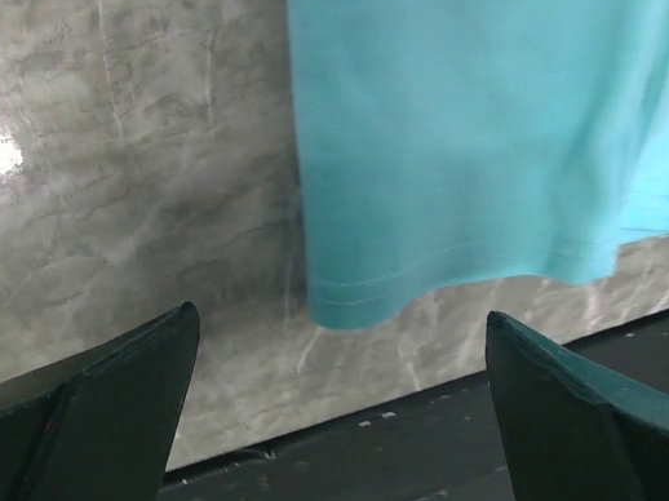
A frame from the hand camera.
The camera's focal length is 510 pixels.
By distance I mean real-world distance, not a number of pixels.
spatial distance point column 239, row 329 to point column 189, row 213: 1.8 inches
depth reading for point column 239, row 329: 6.7 inches
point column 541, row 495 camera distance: 3.9 inches
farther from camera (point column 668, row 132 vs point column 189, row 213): Point column 668, row 132
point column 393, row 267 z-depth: 6.6 inches
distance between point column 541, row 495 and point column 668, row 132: 5.9 inches
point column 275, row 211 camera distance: 6.1 inches
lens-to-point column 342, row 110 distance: 5.7 inches
